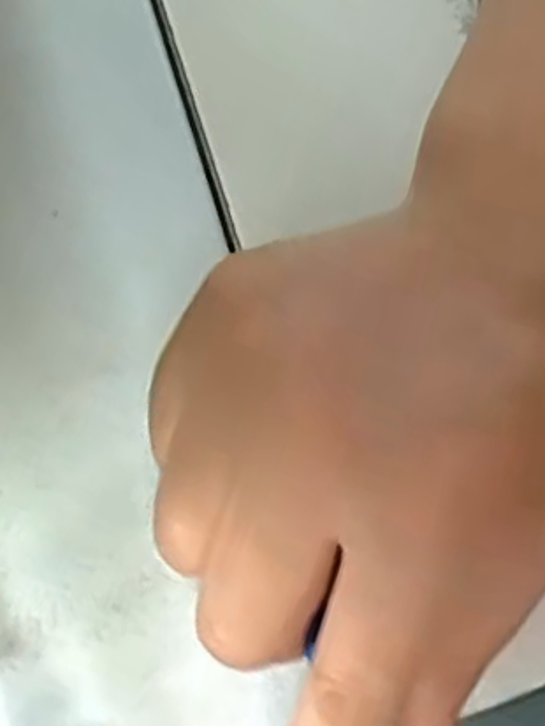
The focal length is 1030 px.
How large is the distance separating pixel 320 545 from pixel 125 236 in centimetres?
10.9

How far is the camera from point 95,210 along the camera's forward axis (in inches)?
10.35

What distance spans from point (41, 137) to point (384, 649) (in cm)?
15.9

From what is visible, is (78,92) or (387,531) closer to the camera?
(387,531)

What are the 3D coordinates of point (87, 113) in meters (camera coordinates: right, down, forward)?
(-0.049, -0.066, 0.268)

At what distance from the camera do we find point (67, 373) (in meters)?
0.25

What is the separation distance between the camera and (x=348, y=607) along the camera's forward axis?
18.4 cm

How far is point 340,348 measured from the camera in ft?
0.60

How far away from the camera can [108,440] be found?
245 millimetres

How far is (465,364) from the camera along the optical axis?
182mm

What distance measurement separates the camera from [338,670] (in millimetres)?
187

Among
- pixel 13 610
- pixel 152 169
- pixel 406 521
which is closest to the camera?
pixel 406 521

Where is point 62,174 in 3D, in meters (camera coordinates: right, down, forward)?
(-0.055, -0.049, 0.265)

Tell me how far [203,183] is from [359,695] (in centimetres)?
13.5

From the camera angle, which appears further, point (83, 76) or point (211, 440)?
point (83, 76)

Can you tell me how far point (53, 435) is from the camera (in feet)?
0.80

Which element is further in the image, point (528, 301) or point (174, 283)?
point (174, 283)

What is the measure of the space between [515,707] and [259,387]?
0.10 m

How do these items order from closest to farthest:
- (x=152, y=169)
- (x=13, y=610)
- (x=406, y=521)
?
(x=406, y=521)
(x=13, y=610)
(x=152, y=169)

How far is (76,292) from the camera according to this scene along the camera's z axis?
256mm

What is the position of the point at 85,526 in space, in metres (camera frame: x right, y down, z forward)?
(-0.043, 0.038, 0.240)

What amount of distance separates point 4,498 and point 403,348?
0.355 ft

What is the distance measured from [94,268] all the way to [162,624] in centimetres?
8.8
